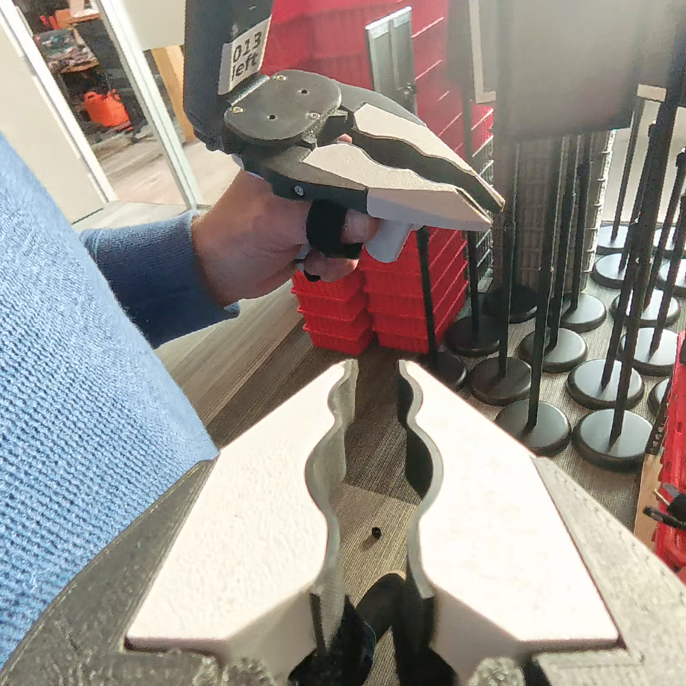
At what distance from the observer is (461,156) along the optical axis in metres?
1.83

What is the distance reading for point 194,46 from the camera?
0.27 m

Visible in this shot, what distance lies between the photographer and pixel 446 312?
1991mm

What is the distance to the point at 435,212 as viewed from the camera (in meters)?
0.26

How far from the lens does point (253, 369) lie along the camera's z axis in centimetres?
213.8

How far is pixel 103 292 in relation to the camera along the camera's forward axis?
0.816 feet

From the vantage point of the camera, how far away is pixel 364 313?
199.3 centimetres

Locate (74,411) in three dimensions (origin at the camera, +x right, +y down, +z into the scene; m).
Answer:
(-0.099, 0.028, 0.187)

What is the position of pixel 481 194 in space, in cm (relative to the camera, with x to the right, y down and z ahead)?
(7.6, -7.7, 27.1)

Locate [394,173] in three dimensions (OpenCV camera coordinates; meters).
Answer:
(0.028, -0.084, 0.262)

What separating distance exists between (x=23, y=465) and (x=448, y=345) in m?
1.88

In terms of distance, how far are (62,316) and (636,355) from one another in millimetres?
1866

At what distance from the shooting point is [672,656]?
0.05 m

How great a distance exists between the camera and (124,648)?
5.9 centimetres
